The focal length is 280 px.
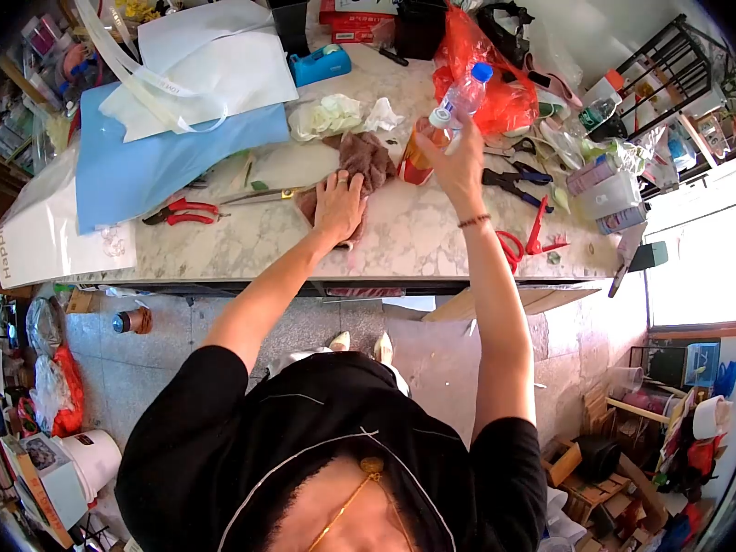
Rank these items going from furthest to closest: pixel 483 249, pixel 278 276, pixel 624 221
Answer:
pixel 624 221, pixel 278 276, pixel 483 249

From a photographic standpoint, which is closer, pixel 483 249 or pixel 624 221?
pixel 483 249

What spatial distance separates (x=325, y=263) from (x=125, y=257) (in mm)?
438

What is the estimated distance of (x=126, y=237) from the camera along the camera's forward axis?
439 millimetres

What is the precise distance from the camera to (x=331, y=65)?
51.5 cm

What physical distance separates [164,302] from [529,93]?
1.766 m

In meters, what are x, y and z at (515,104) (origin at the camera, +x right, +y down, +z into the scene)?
(0.355, -0.419, 0.525)

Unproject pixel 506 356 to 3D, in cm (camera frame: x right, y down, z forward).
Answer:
(16.8, 9.7, 30.6)

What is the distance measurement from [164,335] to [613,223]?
192.6 centimetres

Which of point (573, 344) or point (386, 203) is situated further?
point (573, 344)

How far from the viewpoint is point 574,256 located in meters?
0.554

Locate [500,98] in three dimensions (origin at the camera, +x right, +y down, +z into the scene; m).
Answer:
(0.316, -0.430, 0.528)

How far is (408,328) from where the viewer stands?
1.407 meters

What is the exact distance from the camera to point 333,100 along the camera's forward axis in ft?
1.629

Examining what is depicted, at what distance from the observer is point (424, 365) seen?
4.480 ft

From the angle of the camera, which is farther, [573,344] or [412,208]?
[573,344]

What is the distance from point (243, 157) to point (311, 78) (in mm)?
248

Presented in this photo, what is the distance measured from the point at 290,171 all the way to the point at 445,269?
34.6 centimetres

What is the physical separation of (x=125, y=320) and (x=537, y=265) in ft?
5.657

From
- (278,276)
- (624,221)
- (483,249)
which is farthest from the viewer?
(624,221)

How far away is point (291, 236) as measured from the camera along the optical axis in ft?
1.627

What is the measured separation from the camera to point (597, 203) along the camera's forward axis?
0.498 m

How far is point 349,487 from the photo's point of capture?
168 millimetres
